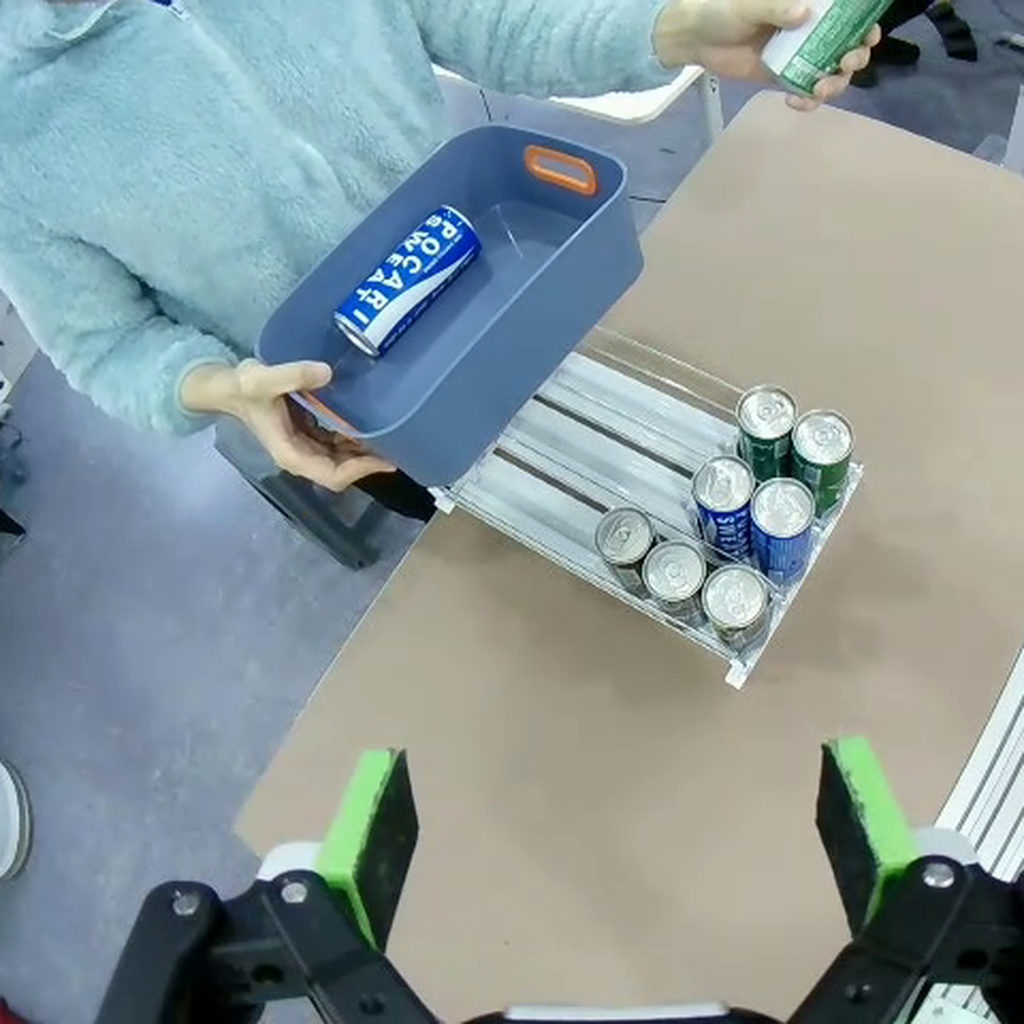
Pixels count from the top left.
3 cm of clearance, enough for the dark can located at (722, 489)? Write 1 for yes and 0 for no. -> 0
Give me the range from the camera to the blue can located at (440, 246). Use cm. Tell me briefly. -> 60.3 cm.
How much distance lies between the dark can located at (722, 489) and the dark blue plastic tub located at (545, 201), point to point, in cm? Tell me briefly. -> Close to 30.3 cm.
